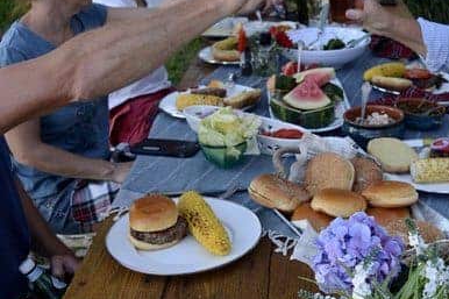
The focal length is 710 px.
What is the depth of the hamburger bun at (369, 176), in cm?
235.4
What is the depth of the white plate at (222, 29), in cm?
448.8
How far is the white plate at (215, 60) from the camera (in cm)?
397.3
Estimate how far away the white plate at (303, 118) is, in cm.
303.7
